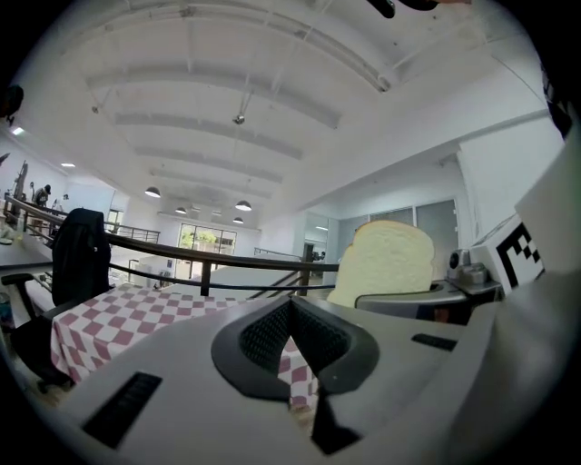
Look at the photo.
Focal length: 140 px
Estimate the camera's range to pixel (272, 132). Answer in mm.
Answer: 2662 millimeters
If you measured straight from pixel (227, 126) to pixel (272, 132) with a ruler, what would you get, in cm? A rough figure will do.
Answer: 107 centimeters
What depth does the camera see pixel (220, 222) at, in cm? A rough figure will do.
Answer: 587 centimeters
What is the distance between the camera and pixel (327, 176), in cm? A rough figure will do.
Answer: 235 centimeters
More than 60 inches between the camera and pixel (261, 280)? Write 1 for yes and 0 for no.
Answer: 1
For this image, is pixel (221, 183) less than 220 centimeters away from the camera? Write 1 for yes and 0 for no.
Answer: 0
